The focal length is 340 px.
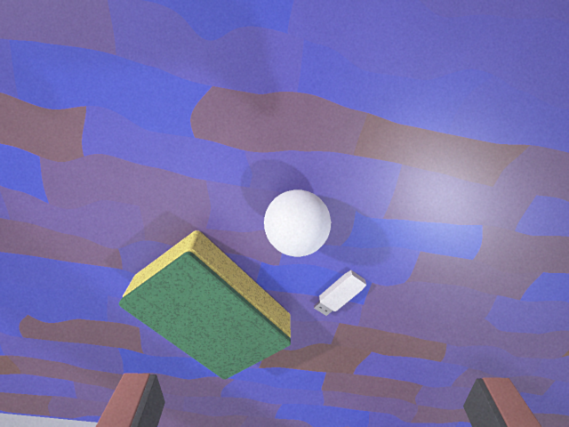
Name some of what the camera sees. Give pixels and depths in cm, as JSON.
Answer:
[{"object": "plug", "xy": [340, 293], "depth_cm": 26.9}, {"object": "ball", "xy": [297, 222], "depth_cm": 19.8}, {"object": "sponge", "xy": [208, 307], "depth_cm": 24.3}]

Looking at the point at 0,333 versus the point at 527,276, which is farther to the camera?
the point at 0,333

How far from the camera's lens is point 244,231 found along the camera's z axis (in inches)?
9.78

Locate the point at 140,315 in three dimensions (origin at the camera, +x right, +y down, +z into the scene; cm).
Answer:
(-10.4, 7.4, 24.6)

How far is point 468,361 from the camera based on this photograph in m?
0.322

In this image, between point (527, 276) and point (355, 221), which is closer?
point (355, 221)

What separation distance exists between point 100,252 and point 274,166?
150 mm

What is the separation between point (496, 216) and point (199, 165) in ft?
0.689

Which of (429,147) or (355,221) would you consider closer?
(429,147)

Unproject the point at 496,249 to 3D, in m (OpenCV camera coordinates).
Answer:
(0.160, 0.027, 0.257)

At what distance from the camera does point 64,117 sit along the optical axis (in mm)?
207

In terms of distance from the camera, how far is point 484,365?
325 millimetres

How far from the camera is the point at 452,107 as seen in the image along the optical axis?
0.671ft

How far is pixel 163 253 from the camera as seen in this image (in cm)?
25.8

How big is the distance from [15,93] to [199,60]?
112 millimetres

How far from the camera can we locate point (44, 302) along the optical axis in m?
0.283

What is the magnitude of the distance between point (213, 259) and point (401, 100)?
0.525 feet

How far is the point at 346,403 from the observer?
0.355 m
